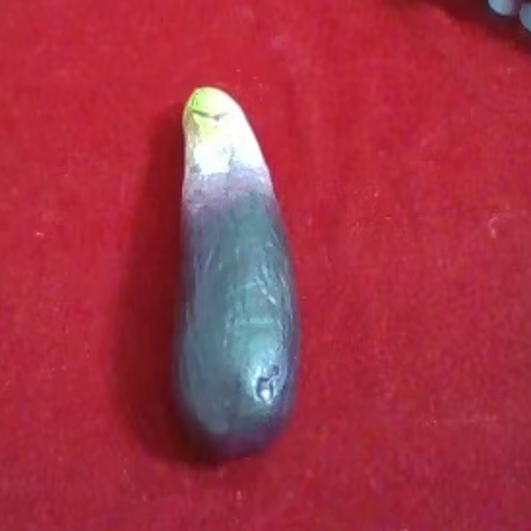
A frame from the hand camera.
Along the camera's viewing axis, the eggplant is 383mm out.
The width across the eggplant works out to 39mm.
